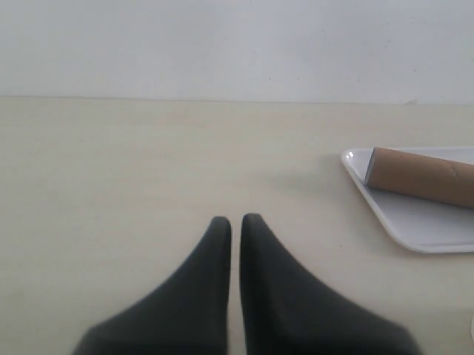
- If the robot turned its wrist camera as little as possible so that the cardboard tube just slipped out of view, would it turn right or left?
- left
- Relative to the gripper, which way, left or right in the camera view, is the cardboard tube's sideways misalignment?
- right
